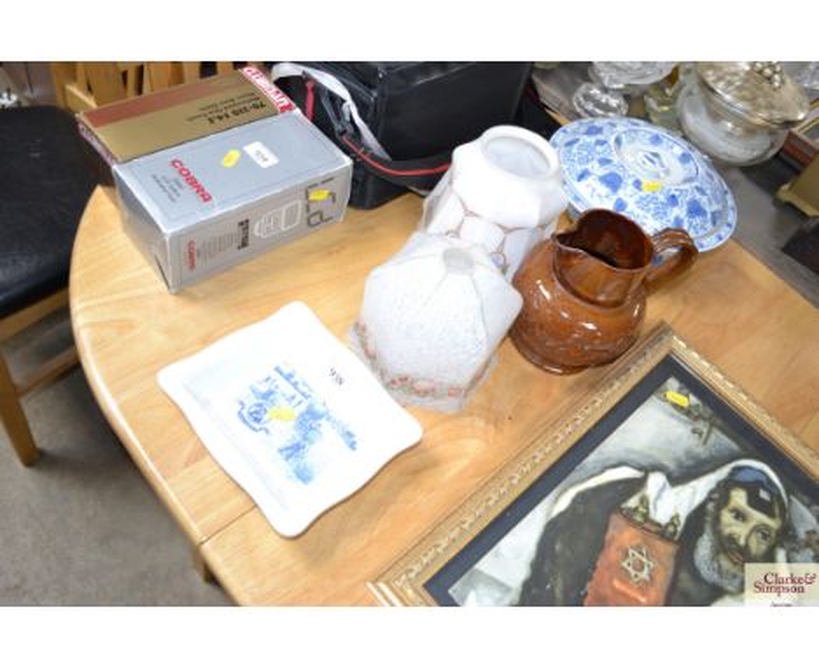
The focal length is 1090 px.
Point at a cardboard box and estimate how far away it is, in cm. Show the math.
Location: (231, 196)
Edges: (125, 228), (349, 160)
Apparent size = √((349 - 125)² + (228 - 160)²) = 234 px
Actual size ≈ 21.0 cm
Depth = focal length · actual size / apparent size = 1090 · 21.0 / 234 = 97.8 cm
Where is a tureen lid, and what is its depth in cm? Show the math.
Location: (644, 179)
Edges: (552, 137), (735, 219)
Apparent size = √((735 - 552)² + (219 - 137)²) = 201 px
Actual size ≈ 19.9 cm
Depth = focal length · actual size / apparent size = 1090 · 19.9 / 201 = 107.9 cm
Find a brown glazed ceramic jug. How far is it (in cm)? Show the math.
Location: (592, 289)
Edges: (522, 354), (679, 229)
Apparent size = √((679 - 522)² + (354 - 229)²) = 201 px
Actual size ≈ 17.3 cm
Depth = focal length · actual size / apparent size = 1090 · 17.3 / 201 = 93.8 cm
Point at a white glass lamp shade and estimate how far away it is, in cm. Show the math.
Location: (434, 320)
Edges: (403, 403), (462, 242)
Apparent size = √((462 - 403)² + (403 - 242)²) = 171 px
Actual size ≈ 14.2 cm
Depth = focal length · actual size / apparent size = 1090 · 14.2 / 171 = 90.5 cm
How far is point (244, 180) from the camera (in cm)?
97.5
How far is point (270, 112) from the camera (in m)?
1.035
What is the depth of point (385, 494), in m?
0.920
